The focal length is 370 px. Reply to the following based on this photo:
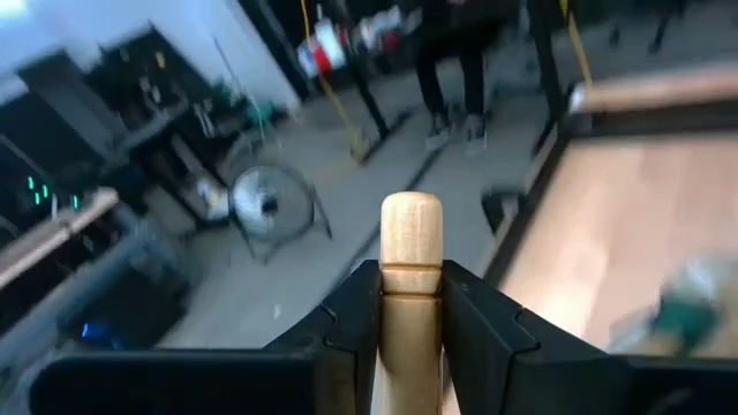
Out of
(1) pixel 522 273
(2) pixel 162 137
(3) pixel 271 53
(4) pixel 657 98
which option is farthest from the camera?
(3) pixel 271 53

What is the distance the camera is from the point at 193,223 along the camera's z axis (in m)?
3.391

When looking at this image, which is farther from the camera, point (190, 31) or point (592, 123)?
point (190, 31)

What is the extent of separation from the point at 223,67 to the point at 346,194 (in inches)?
119.15

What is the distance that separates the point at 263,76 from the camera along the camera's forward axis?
193.18 inches

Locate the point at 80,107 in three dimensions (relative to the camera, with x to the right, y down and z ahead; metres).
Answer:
(-2.669, -0.943, 3.369)

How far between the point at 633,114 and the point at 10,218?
3957mm

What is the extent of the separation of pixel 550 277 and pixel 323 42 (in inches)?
88.99

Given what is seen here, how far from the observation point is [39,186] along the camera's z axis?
9.795 ft

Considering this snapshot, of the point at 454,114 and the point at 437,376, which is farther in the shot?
the point at 454,114

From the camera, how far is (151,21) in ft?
13.517

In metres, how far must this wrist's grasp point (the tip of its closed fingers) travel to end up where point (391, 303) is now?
0.015

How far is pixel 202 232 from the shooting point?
133.70 inches

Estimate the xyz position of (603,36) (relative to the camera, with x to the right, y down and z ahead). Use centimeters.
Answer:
(165.3, -125.0, 264.1)

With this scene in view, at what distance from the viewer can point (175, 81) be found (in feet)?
11.015

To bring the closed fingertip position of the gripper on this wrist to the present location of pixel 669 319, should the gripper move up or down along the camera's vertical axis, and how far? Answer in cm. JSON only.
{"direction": "down", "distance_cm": 4.3}

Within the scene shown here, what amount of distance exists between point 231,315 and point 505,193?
2.066 metres

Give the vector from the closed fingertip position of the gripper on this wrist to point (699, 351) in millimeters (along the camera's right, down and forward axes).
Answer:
(169, 58, 93)

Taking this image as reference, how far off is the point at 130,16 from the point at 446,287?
5197 mm

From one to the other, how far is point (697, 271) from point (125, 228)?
10.128 feet

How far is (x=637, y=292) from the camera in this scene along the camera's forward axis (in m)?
0.368

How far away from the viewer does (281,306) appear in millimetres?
2048

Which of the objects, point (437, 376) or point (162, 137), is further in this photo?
point (162, 137)

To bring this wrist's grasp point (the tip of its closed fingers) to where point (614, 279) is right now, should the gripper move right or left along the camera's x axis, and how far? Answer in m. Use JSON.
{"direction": "right", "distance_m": 0.244}

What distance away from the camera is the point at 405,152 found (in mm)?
2763

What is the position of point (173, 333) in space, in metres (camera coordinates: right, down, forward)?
(-1.254, 0.774, 2.334)

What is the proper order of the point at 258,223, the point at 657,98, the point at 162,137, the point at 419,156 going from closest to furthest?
the point at 657,98, the point at 258,223, the point at 419,156, the point at 162,137
